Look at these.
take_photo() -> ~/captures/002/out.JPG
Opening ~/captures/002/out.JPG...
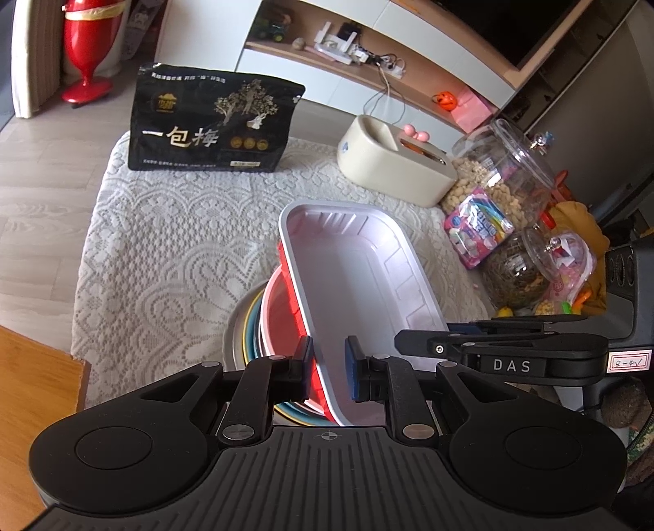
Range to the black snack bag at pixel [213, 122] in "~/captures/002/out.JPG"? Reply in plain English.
I'd estimate 14.2 inches.
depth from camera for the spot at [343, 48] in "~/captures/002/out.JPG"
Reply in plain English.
61.2 inches or so.
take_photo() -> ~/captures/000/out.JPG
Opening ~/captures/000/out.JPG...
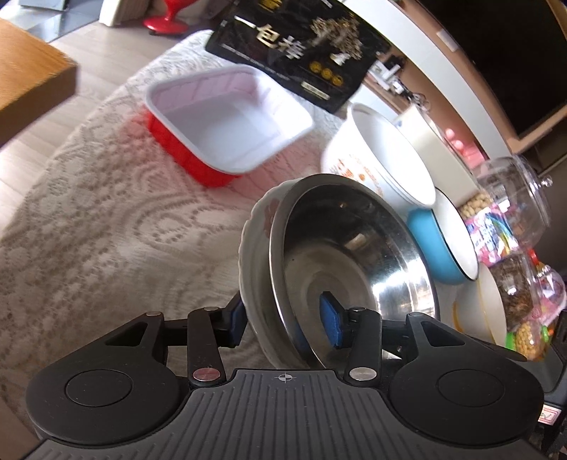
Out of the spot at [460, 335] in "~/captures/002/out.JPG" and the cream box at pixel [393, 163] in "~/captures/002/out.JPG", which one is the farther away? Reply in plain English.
The cream box at pixel [393, 163] in "~/captures/002/out.JPG" is the farther one.
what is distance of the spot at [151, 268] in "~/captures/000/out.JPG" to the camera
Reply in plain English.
5.9 inches from the camera.
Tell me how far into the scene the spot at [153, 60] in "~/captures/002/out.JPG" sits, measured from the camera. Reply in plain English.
Roughly 47.1 inches.
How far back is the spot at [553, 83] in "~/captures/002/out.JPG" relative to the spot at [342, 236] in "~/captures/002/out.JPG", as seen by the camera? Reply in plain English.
Approximately 51.6 inches.
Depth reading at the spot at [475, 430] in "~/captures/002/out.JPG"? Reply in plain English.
It's about 2.2 inches away.
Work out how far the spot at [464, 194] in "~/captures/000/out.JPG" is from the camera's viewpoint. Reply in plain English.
Close to 18.7 inches.
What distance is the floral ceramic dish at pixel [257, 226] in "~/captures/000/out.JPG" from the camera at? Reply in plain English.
The camera is 5.2 inches from the floral ceramic dish at pixel [257, 226] in "~/captures/000/out.JPG".
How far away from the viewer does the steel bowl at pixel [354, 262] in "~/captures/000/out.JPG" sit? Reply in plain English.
Somewhere near 8.4 inches.
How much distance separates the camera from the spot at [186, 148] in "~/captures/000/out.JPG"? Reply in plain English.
Close to 6.9 inches.
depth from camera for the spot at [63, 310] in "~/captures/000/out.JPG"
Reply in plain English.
Looks like 4.2 inches.
